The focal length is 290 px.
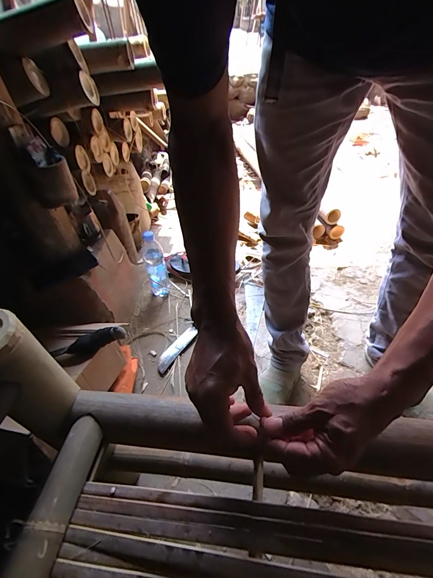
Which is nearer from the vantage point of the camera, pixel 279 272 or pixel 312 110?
pixel 312 110

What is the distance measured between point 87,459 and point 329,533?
0.922ft

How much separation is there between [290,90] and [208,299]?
33.9 centimetres

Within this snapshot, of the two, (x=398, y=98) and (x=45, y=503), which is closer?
(x=45, y=503)

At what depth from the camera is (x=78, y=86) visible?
0.71m

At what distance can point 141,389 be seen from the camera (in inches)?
30.40

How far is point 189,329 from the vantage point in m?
0.87

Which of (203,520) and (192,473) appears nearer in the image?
(203,520)

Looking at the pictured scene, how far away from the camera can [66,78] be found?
0.70 metres

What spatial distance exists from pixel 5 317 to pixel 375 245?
2.04 m

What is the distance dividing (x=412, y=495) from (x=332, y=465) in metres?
0.30

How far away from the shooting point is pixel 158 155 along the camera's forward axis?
201.5 cm

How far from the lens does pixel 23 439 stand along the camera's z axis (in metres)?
0.48

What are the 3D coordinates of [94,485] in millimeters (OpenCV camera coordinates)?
(-142, 229, 342)

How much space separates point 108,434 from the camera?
385 millimetres

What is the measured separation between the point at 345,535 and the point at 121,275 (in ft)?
2.69

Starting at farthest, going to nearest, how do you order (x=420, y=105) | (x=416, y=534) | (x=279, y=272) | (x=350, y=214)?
1. (x=350, y=214)
2. (x=279, y=272)
3. (x=420, y=105)
4. (x=416, y=534)

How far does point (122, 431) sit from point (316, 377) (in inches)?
23.15

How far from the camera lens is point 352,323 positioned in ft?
3.02

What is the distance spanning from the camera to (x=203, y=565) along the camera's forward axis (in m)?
0.28

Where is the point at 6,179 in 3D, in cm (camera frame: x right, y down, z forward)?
(-51.2, -26.7, 71.1)

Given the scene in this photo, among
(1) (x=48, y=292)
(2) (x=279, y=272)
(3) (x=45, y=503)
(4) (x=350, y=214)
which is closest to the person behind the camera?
(3) (x=45, y=503)

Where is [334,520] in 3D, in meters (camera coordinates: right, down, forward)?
(0.121, 0.236, 0.299)
